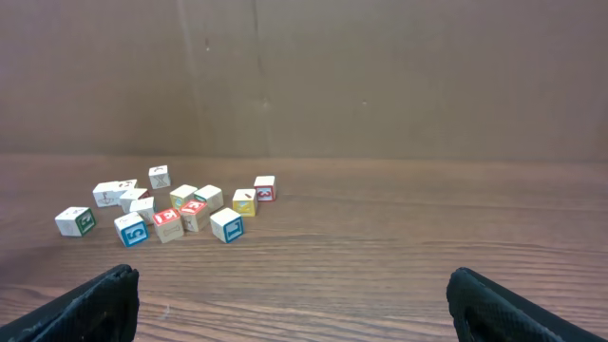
For alignment with the lettered cube @ (195, 209), what lateral step should the arm take (m)? Count left as positive.
0.148
Work out how far the gripper fingertips are from the A-lettered cube @ (129, 223). [m]
0.381
With 0.45 m more along my pointing direction, would I still be short of the lettered cube @ (195, 209)? Reply YES or NO.
NO
